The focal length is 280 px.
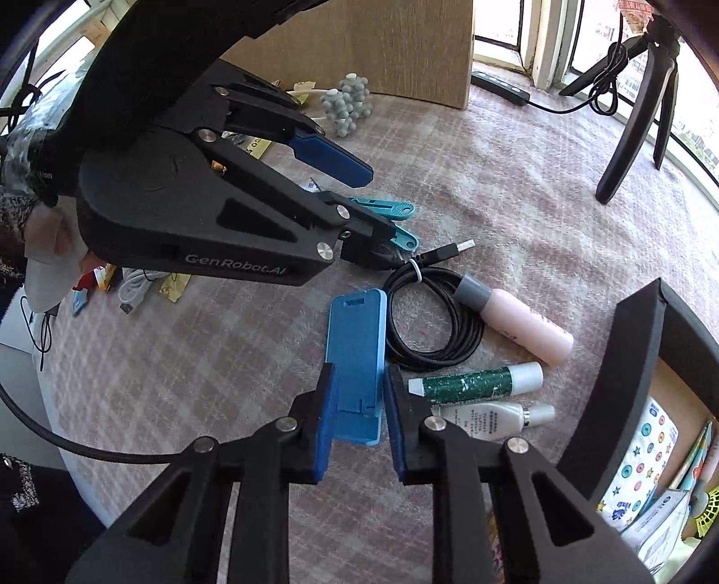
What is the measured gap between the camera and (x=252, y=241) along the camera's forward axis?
2.76 inches

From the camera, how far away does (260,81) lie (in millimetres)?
105

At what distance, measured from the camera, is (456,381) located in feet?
0.397

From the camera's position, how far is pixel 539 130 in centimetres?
17.3

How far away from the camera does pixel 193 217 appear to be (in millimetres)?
57

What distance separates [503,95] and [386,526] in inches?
14.04

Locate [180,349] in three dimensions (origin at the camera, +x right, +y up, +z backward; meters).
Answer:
(-0.133, -0.037, -0.172)

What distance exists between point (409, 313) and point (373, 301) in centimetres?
2.5

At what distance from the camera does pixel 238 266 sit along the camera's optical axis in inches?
2.86

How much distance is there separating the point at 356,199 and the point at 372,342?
0.089 m

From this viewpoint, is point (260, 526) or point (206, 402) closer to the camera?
point (260, 526)

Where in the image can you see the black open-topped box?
(637, 359)

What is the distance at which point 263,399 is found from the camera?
5.89 inches

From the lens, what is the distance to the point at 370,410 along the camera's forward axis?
11.6 centimetres

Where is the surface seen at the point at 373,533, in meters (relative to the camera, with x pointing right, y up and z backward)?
(0.007, -0.131, -0.114)

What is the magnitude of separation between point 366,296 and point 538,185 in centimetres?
14.9

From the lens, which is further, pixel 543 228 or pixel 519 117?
pixel 519 117

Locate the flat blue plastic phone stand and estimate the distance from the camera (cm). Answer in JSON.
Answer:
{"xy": [357, 359], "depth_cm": 13.0}

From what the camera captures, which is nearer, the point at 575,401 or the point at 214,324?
the point at 575,401
